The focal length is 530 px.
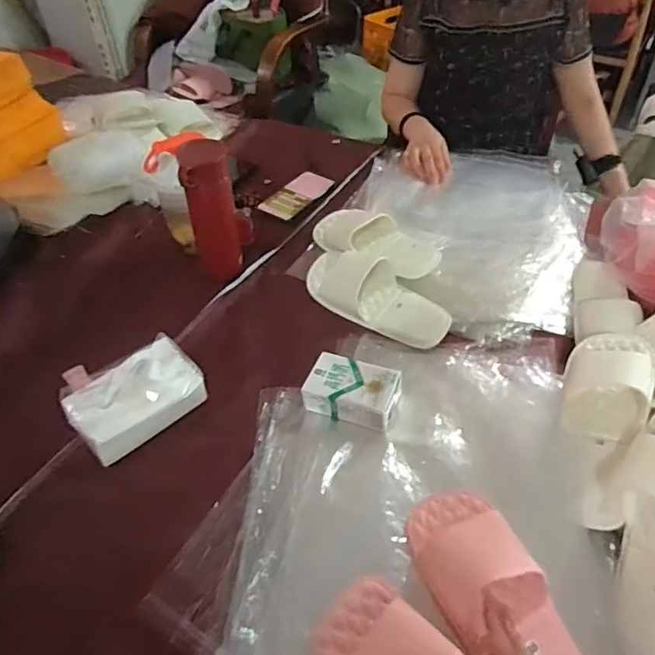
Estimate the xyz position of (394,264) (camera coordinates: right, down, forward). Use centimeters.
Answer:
(10.3, -9.7, 78.8)

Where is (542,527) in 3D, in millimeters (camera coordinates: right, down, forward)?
(220, 199, 544)

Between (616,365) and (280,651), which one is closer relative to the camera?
(280,651)

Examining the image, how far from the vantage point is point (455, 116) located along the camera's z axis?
1062 millimetres

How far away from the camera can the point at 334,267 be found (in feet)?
2.635

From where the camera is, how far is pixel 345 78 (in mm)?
1904

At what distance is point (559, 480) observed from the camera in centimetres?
57.0

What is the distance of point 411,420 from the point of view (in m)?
0.646

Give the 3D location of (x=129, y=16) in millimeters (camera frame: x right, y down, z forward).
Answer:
(-648, -1030, 1723)

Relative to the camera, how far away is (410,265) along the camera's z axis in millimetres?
787

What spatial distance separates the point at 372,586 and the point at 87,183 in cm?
78.0

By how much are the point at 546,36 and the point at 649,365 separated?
0.750m

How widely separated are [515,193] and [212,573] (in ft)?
2.446

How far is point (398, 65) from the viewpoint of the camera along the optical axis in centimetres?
112.4

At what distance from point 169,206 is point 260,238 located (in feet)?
0.474

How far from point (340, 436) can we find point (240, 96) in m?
1.398

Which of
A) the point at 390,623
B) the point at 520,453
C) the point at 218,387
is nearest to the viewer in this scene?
the point at 390,623

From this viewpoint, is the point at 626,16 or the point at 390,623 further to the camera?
the point at 626,16

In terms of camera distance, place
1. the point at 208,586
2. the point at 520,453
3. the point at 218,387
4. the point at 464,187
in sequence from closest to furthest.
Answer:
the point at 208,586, the point at 520,453, the point at 218,387, the point at 464,187

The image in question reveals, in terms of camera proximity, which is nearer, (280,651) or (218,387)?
(280,651)

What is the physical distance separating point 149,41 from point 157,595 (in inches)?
68.23

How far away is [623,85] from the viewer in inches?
78.16

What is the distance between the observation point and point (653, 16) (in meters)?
1.792
